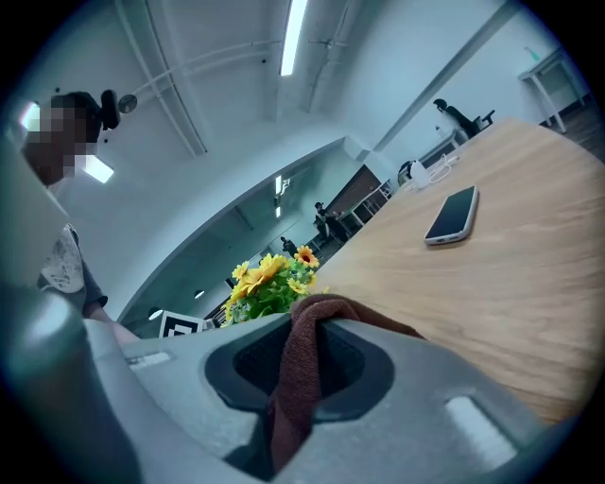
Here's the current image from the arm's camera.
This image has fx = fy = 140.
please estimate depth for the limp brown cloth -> About 0.3 feet
